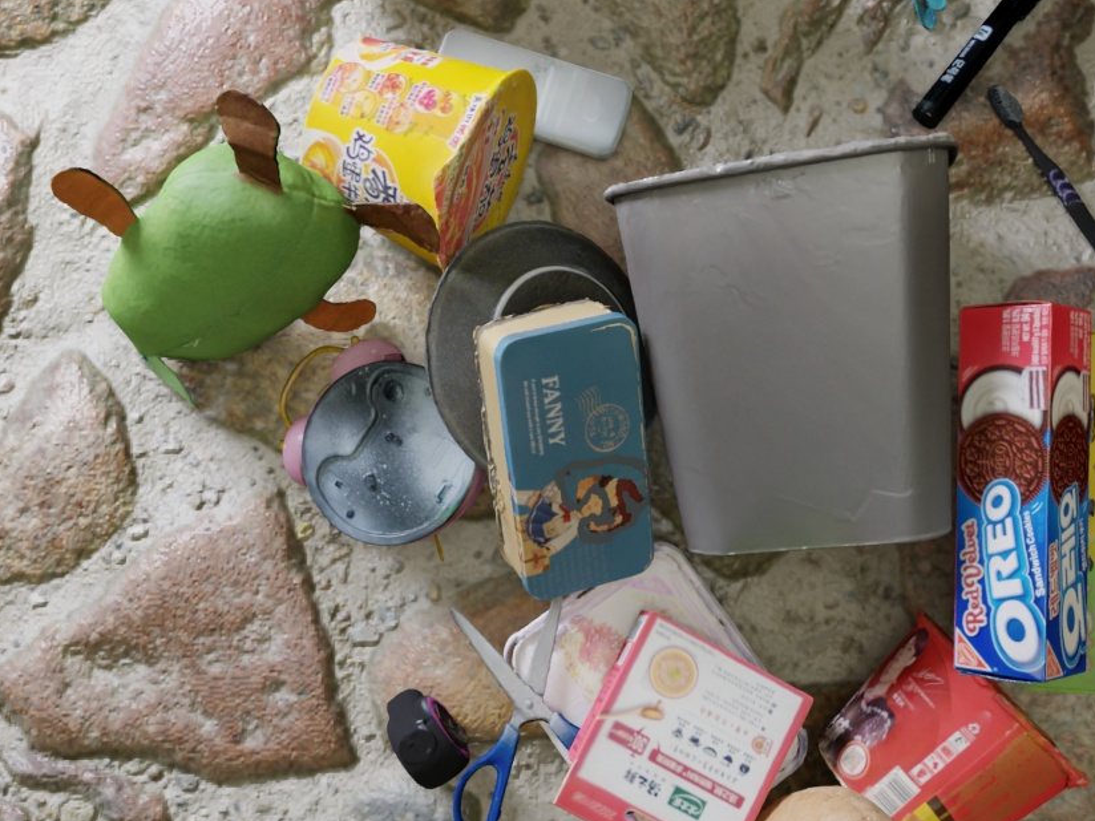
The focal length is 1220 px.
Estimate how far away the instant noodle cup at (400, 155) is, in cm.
77.6
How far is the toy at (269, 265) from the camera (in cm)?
75.0
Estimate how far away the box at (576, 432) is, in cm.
72.0
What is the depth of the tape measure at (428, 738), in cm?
79.5
